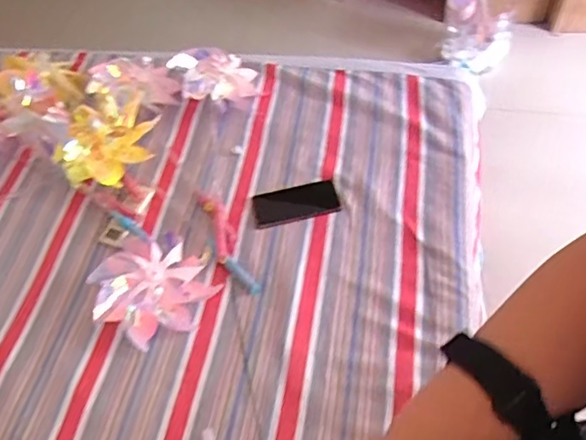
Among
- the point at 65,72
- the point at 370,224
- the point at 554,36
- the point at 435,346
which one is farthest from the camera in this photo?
the point at 554,36

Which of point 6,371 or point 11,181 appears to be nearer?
point 6,371

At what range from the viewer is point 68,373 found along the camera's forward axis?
3.013 ft

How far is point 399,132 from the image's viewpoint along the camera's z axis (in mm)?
1103

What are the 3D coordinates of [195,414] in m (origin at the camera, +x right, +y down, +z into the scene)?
(-0.145, 0.288, 0.800)

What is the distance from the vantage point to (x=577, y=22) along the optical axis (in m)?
1.752

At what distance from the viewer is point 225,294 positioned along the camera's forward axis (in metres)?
0.902

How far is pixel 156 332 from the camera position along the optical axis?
88.9 cm

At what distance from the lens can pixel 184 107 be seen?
1.114m

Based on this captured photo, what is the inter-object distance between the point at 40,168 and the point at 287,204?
1.689 feet

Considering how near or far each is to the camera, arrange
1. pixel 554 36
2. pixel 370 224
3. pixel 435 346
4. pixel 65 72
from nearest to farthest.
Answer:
1. pixel 435 346
2. pixel 370 224
3. pixel 65 72
4. pixel 554 36

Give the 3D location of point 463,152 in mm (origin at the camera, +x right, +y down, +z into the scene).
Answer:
(337, -133, 1055)

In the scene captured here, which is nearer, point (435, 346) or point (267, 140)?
point (435, 346)

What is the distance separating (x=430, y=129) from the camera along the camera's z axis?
108.5 centimetres

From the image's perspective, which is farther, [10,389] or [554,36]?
[554,36]

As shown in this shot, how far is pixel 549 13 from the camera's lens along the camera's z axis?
1732 mm

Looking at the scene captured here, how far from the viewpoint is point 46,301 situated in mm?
947

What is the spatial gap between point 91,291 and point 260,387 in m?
0.371

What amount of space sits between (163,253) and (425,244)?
0.464 metres

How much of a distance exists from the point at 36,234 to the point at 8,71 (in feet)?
1.262

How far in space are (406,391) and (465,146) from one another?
1.662 ft

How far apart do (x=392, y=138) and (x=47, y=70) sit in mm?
773

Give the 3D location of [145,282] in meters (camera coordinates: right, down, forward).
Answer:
(-0.249, 0.105, 0.902)
